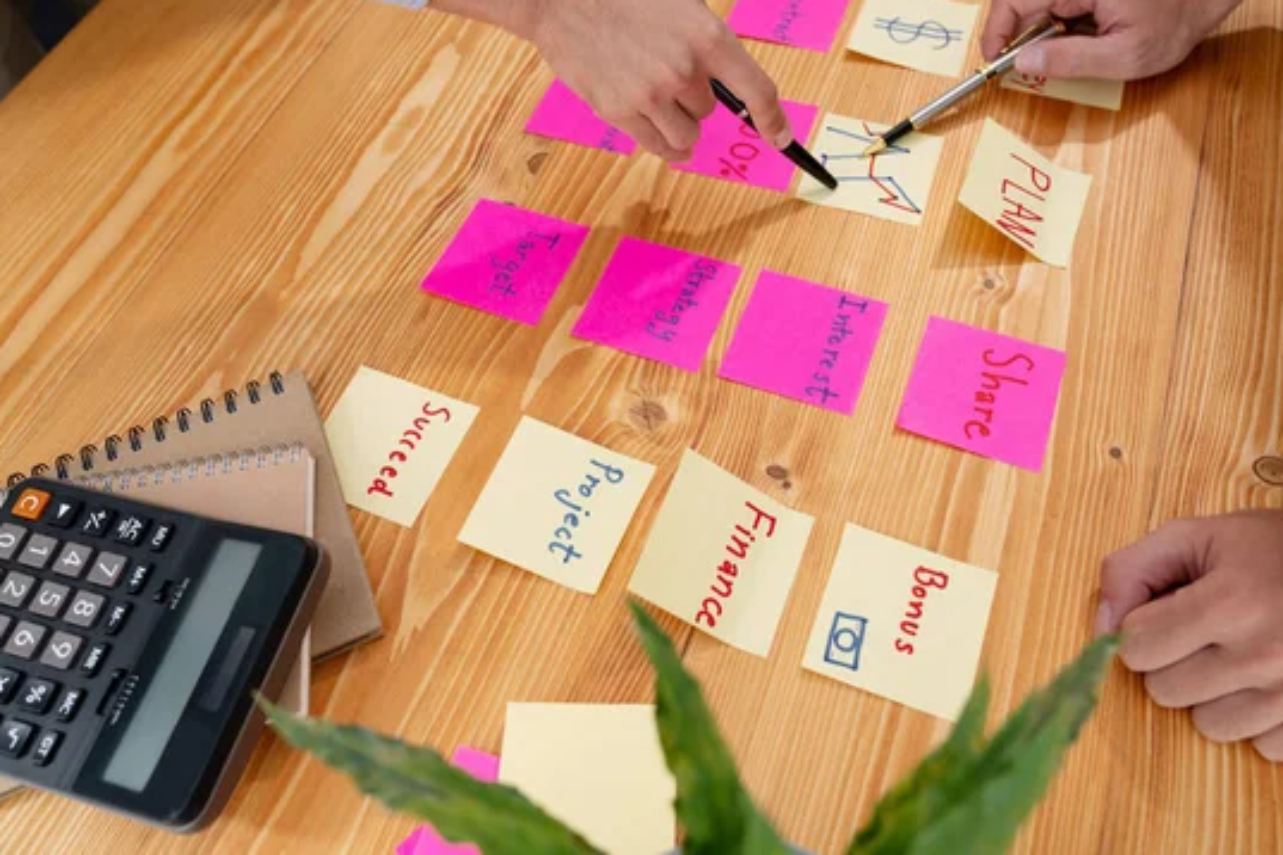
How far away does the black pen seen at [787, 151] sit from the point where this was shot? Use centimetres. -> Roughly 72.6 cm
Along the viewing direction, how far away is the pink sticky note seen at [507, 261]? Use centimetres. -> Roughly 72.6 cm
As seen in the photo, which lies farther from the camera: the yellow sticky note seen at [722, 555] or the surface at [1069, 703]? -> The yellow sticky note seen at [722, 555]
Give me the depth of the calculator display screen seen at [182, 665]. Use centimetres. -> Roughly 56.6 cm
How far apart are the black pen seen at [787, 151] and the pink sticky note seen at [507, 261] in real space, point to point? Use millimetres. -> Roughly 159 mm
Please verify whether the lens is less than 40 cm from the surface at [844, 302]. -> No
